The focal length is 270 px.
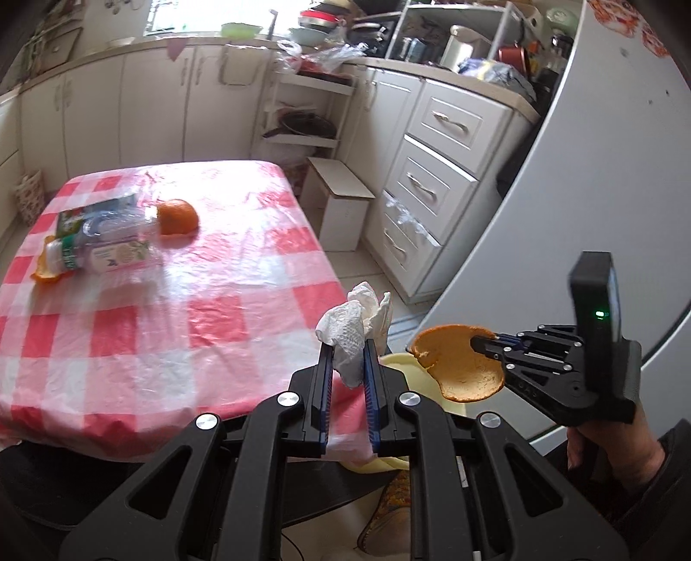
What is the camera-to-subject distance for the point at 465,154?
0.59 meters

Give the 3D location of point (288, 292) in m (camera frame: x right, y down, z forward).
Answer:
(-0.057, 0.012, 0.273)

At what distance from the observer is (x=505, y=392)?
0.43 metres

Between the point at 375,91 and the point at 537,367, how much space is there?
1.10m

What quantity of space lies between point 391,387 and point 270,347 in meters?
0.15

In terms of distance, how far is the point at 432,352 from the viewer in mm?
258

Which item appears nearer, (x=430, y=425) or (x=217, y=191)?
(x=430, y=425)

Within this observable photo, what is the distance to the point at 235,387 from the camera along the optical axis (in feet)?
0.59

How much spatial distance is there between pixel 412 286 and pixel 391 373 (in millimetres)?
803

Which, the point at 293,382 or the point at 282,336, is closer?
the point at 293,382

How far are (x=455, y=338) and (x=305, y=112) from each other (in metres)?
1.27

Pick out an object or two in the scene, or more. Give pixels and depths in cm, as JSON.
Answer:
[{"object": "crumpled white tissue", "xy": [346, 335], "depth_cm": 11.5}, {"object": "checked table", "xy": [173, 328], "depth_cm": 20.2}]

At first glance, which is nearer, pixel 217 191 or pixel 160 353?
pixel 160 353

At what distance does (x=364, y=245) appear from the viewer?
3.698 ft

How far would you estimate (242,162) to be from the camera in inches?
18.98

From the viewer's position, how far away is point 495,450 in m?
0.05

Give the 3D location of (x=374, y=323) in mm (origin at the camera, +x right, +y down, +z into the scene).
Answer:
(15, 21, 127)

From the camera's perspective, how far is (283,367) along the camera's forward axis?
206 mm
